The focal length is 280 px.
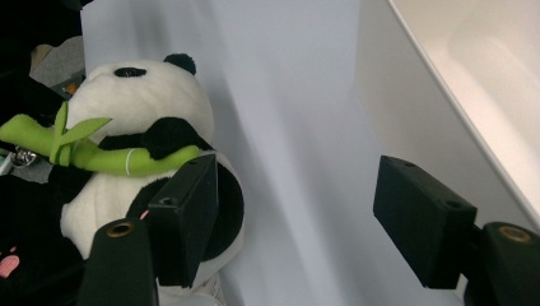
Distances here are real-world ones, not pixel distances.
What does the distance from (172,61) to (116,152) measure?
0.412 feet

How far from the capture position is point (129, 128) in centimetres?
21.2

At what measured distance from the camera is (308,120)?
0.299 m

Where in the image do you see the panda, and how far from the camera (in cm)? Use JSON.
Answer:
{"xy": [140, 107], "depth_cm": 21.4}

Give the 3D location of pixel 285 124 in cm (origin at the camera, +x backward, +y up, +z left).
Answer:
(-30.3, 3.1, -1.7)

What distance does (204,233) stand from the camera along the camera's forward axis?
3.41 inches

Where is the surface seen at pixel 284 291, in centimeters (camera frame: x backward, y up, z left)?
(-23.8, -11.9, -1.3)

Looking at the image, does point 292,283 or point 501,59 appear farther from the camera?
point 501,59

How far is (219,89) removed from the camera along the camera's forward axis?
33.9 centimetres

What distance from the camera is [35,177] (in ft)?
3.901

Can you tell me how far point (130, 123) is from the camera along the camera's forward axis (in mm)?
211

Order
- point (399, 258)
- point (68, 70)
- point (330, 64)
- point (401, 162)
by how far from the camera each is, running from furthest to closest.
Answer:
1. point (68, 70)
2. point (330, 64)
3. point (399, 258)
4. point (401, 162)

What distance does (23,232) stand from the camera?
359 millimetres

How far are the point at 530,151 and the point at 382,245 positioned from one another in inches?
6.15

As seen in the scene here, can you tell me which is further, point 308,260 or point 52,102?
point 52,102

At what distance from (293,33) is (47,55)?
1715 mm

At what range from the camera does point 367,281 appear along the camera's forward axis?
0.229 m

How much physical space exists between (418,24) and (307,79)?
0.121m
